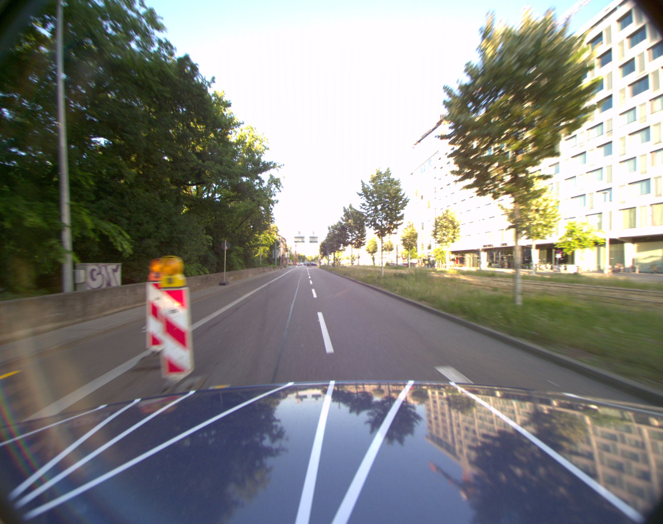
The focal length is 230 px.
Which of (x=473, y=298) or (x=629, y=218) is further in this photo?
(x=629, y=218)

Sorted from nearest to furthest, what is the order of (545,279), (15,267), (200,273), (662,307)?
(15,267) < (662,307) < (200,273) < (545,279)

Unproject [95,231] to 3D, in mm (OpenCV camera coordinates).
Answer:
(-7810, -1081, 7655)

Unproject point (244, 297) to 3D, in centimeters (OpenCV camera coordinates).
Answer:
(-427, 159, 1127)

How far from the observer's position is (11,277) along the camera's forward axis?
19.3ft

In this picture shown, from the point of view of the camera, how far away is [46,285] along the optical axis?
8.55m

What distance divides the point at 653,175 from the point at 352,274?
1342 inches

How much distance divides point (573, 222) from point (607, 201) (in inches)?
317

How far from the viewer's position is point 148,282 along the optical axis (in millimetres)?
9577

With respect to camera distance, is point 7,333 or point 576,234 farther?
point 576,234

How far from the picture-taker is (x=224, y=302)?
10248mm

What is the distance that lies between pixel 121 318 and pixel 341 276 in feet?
56.6

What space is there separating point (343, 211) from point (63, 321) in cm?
2238

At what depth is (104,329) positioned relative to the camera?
589 cm

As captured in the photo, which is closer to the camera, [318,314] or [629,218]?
[318,314]

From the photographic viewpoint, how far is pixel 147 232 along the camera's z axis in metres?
8.98

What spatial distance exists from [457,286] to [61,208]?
559 inches

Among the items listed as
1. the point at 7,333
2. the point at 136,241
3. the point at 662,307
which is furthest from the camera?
the point at 136,241

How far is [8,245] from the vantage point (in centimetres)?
648

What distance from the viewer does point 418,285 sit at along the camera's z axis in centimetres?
1072

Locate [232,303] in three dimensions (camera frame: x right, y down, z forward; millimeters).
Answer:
(-4214, 1608, 9761)

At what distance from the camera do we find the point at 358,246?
25116 millimetres

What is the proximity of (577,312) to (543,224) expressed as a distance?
1398 cm
